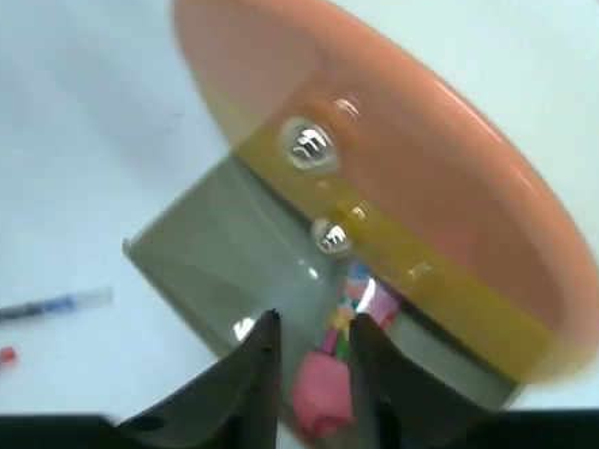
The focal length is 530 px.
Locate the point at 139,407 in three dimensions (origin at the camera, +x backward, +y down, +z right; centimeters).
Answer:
(-36.8, 12.7, -11.1)

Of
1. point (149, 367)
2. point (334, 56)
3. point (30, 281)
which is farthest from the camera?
point (30, 281)

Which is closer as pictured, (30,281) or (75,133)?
(30,281)

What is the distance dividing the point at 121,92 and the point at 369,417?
483mm

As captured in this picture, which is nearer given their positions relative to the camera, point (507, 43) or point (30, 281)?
point (507, 43)

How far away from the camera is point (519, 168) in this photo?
0.13 metres

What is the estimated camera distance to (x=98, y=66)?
52.7cm

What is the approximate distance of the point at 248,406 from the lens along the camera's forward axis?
0.273 feet

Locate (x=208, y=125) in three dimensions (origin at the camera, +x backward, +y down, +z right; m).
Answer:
(-0.468, -0.085, -0.078)

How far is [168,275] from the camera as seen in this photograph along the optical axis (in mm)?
335

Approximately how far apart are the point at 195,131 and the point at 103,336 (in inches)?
7.31

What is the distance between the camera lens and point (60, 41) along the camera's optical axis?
555 millimetres

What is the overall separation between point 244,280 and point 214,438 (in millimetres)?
295

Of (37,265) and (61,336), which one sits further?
(37,265)

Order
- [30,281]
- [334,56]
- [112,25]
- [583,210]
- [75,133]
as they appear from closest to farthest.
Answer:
[583,210], [334,56], [30,281], [75,133], [112,25]

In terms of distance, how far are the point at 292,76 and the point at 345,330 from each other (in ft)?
0.53

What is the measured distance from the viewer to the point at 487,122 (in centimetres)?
13.3

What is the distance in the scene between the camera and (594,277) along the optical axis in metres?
0.14

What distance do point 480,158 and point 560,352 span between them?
8.7cm

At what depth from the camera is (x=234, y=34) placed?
0.19 metres

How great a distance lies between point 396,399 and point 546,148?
0.273 feet

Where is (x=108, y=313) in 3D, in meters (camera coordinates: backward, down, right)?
(-0.406, 0.067, -0.144)

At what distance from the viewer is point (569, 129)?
13.5 cm
